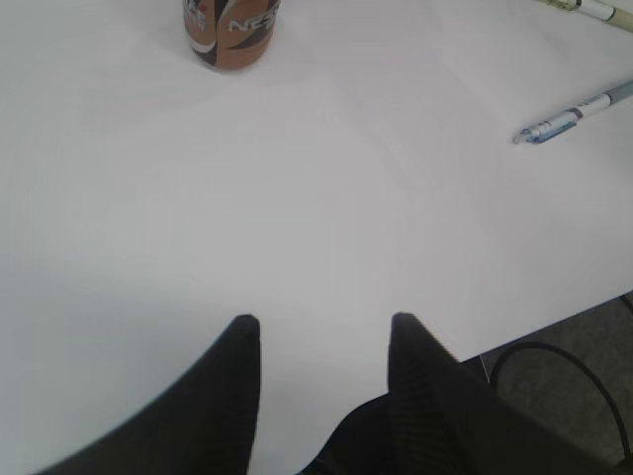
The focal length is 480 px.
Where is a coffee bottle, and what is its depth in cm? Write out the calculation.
Location: (232, 32)
Edge pixels: (187, 35), (271, 35)
Size in the image = 271 − 187 = 84 px
Actual size ≈ 5.3 cm
Distance from the camera = focal length × actual size / size in the image = 480 × 5.3 / 84 = 30.3 cm
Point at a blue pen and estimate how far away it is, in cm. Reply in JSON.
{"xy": [574, 113], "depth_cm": 38.8}
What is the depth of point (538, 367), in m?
1.094
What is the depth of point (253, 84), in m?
0.341
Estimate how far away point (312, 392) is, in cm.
32.0
